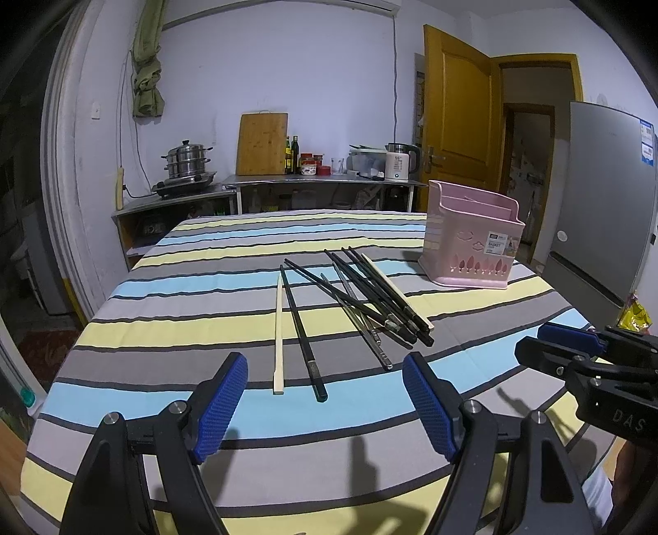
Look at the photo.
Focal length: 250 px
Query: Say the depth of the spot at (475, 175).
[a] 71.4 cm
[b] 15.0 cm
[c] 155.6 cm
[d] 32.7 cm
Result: [c]
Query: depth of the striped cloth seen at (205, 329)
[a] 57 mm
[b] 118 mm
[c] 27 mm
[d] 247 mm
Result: [d]
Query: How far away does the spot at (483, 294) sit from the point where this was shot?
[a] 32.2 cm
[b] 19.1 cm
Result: [a]
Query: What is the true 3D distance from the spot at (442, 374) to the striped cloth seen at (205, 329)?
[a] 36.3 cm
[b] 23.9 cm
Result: [b]
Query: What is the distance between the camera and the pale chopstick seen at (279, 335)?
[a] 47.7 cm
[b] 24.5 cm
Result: [b]
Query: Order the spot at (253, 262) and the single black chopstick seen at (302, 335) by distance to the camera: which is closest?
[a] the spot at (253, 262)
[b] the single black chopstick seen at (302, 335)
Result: [b]
